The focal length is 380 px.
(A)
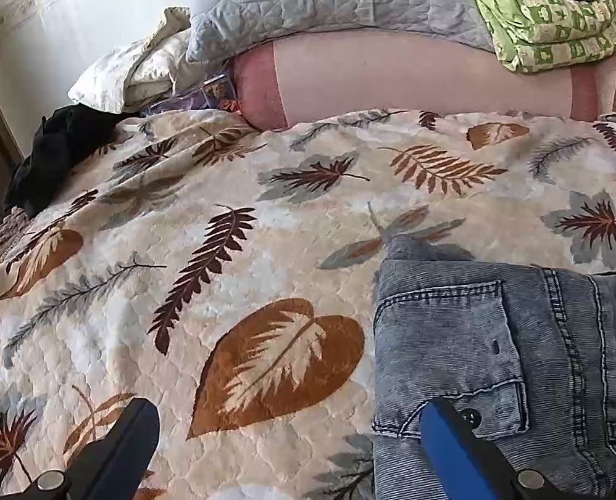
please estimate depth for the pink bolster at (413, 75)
67.1 cm
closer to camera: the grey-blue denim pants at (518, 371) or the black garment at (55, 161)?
the grey-blue denim pants
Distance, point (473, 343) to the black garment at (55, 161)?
81.0 cm
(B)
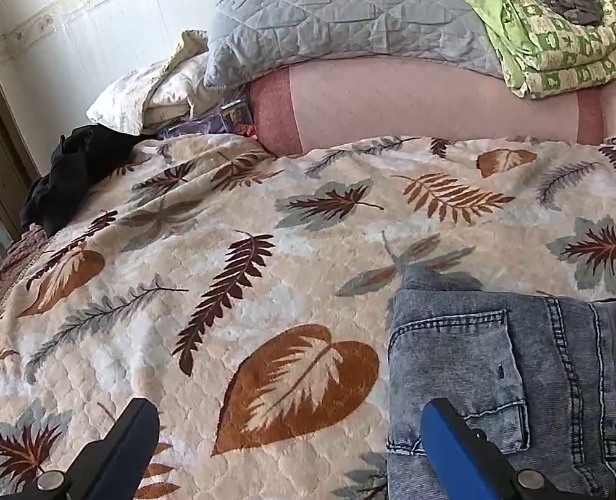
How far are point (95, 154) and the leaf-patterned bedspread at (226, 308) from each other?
59.5 cm
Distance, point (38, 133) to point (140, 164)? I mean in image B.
69.7 cm
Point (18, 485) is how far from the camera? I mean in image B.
23.8 cm
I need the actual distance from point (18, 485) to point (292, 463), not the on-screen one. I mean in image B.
28.7 cm
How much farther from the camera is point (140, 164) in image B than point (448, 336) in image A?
53.8 cm
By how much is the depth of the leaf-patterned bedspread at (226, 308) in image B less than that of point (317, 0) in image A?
20.5 cm
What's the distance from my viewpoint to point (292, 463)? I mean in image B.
24.9 cm
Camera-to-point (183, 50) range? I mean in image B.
78.2 cm
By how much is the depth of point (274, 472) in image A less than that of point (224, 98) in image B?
54.3 cm
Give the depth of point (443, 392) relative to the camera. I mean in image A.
21.2 cm
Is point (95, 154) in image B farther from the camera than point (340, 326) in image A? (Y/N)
Y
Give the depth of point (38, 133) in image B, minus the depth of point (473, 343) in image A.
83.5 cm
